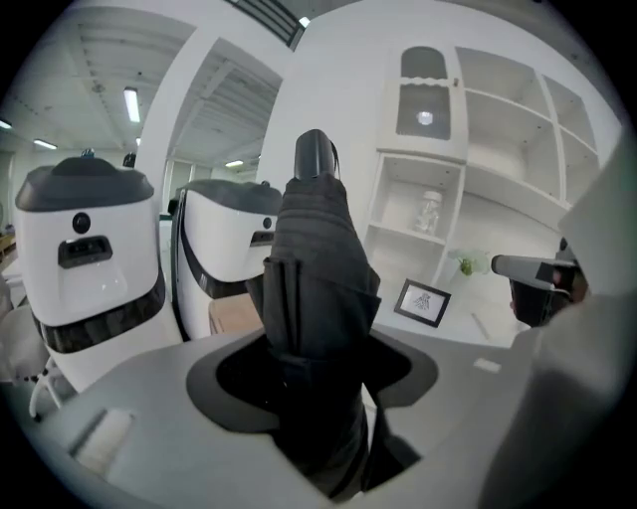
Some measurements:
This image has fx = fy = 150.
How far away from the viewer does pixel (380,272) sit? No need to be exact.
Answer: It's 71 cm away.
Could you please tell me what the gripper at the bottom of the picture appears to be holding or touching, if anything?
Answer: It appears to be holding a folded black umbrella.
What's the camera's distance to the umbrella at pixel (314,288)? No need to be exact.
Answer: 7 cm, roughly.
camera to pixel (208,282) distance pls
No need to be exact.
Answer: Close to 53 cm.
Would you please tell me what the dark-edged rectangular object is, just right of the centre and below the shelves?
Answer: It is a small picture in a dark frame.
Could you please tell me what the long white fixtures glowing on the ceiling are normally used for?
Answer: Lighting the room
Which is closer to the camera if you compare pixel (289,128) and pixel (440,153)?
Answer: It's pixel (440,153).
